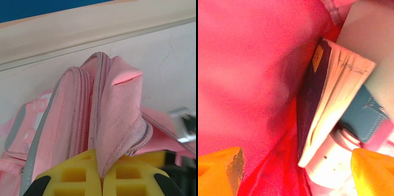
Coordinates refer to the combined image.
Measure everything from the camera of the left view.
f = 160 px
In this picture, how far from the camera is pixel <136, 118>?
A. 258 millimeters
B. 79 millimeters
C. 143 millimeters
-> B
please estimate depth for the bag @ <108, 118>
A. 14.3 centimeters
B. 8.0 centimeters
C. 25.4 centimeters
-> B
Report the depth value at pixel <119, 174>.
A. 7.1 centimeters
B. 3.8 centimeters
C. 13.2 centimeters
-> A
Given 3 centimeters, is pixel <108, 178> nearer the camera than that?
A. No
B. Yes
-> A
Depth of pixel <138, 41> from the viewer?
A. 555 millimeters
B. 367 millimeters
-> A
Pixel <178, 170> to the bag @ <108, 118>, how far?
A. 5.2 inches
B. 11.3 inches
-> A
